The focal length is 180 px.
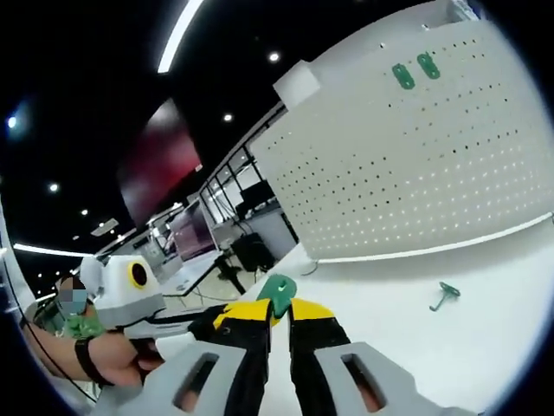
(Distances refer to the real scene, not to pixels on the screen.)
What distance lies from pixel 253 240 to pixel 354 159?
7.916 feet

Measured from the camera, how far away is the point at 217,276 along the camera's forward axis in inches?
133.48

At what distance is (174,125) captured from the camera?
53.5 cm

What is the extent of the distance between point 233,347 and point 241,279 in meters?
2.880

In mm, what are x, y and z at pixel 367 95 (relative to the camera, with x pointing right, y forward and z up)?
(144, 228, 193)

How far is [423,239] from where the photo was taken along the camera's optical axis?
0.885ft

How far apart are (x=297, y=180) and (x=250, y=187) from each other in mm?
2682

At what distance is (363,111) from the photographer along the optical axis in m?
0.248

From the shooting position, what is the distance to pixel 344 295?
31.8 centimetres

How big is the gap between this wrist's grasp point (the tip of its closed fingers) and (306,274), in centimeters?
36.5

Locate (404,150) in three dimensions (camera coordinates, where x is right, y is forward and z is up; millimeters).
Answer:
(203, 233, 103)

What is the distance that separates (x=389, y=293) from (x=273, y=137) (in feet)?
1.317

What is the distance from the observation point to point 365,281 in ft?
1.055

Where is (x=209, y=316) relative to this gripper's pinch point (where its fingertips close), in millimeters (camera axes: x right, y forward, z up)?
(-71, 2, -31)

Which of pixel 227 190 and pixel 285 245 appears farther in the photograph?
pixel 227 190

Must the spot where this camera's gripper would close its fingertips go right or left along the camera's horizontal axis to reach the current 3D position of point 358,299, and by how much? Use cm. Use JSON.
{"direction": "right", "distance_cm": 13.4}

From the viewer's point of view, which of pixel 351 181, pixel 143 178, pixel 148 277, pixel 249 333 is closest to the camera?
pixel 249 333

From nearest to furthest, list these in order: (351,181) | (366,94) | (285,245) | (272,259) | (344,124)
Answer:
1. (366,94)
2. (344,124)
3. (351,181)
4. (285,245)
5. (272,259)

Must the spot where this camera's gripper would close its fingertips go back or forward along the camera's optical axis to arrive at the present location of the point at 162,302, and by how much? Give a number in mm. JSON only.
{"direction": "forward", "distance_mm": 23}

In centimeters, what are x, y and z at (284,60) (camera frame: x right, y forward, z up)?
(7.9, 220.7, 251.2)

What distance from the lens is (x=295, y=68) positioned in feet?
7.033

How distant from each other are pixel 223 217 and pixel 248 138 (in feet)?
9.190

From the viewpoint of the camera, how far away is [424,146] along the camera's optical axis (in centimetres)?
20.6

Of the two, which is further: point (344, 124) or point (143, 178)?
point (143, 178)

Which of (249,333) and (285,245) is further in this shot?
(285,245)

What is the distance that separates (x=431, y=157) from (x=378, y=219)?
6.40 inches

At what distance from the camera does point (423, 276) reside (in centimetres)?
23.2
